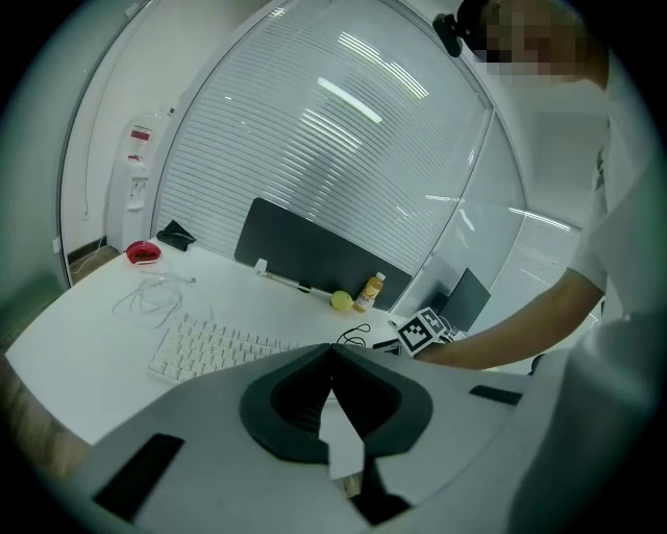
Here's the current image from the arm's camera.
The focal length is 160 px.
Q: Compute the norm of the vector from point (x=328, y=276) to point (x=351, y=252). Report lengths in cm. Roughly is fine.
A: 13 centimeters
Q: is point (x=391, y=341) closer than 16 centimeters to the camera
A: no
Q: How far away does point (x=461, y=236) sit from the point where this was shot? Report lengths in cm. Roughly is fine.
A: 76 centimeters
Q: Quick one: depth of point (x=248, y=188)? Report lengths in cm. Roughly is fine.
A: 44 centimeters
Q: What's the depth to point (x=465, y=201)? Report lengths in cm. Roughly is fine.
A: 67 centimeters
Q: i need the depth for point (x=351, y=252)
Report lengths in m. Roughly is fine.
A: 0.60 meters
